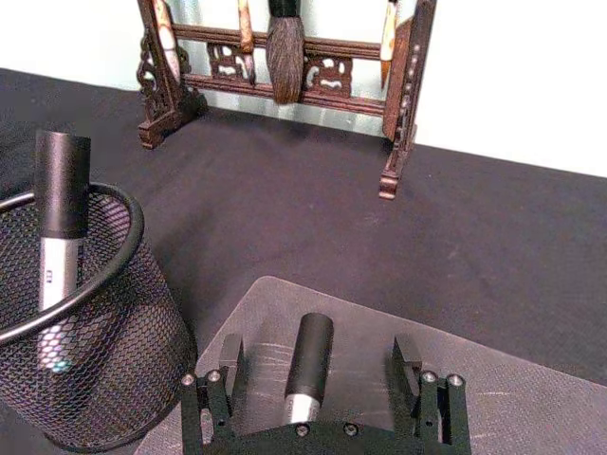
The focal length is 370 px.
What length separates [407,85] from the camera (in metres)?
0.276

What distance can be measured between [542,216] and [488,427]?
0.181 metres

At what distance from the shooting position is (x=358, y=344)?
0.212 metres

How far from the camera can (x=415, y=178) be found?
1.084 ft

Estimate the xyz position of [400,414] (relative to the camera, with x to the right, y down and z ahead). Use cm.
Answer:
(4.9, 9.2, 18.2)

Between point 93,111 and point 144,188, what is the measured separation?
0.204 m

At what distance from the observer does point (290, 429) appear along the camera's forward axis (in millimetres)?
104

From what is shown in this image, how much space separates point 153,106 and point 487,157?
0.335 metres

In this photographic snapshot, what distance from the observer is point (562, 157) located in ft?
1.068

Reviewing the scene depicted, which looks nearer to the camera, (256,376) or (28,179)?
(256,376)

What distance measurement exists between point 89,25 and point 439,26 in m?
0.429

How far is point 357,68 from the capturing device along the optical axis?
344mm

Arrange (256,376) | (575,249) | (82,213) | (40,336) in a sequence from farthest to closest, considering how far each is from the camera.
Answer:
(575,249), (256,376), (82,213), (40,336)

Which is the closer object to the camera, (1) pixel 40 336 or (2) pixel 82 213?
(1) pixel 40 336

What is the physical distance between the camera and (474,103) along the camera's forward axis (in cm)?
33.0

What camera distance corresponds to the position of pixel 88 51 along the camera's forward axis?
50.2cm

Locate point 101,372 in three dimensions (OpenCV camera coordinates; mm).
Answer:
(-81, 58, 150)

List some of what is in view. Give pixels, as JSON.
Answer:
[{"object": "water-based marker", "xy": [305, 379]}]
